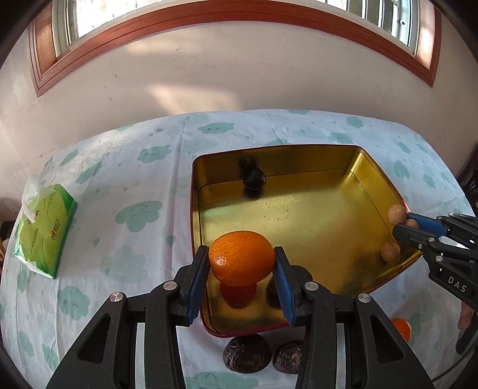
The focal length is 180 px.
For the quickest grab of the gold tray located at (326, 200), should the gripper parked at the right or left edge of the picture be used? Right.
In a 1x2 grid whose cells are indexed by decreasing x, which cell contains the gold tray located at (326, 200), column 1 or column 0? Column 0.
